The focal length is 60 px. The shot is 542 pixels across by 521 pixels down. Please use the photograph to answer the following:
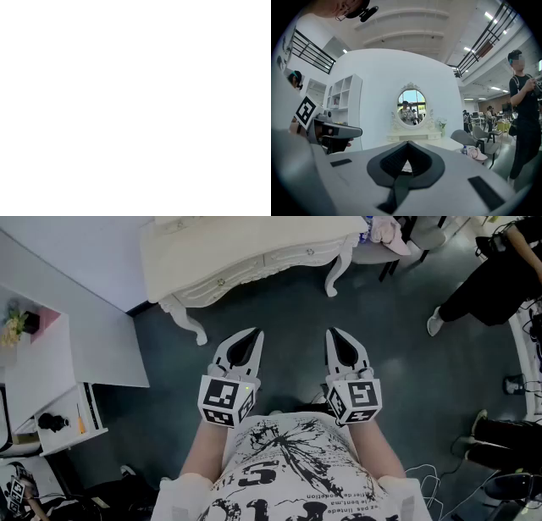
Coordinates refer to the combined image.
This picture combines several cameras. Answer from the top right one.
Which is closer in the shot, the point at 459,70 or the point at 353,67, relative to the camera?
the point at 353,67

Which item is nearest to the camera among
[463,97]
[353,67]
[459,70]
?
[353,67]

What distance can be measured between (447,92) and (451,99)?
120 mm

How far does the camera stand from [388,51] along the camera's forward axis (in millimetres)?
1061

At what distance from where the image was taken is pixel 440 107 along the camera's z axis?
92.8cm

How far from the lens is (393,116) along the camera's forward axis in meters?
0.929

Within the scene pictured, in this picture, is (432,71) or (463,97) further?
(463,97)

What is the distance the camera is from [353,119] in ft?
2.904

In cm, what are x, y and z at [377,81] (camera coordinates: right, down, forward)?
(-51.9, -46.9, 101.4)

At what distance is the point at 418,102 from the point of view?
96.1cm

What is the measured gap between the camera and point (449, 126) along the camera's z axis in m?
0.901

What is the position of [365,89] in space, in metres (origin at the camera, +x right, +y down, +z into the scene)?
(-0.754, -0.348, 1.019)

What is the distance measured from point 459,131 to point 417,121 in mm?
760

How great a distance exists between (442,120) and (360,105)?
4.425ft

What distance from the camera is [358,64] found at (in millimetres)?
1086

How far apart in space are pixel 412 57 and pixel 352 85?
120.3cm

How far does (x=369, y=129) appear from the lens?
3.140 ft
